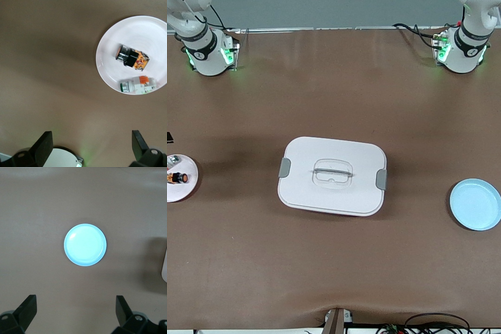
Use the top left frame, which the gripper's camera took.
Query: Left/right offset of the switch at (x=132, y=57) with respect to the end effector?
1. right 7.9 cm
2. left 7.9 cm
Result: 1
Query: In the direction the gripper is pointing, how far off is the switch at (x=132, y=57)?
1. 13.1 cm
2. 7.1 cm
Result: 1
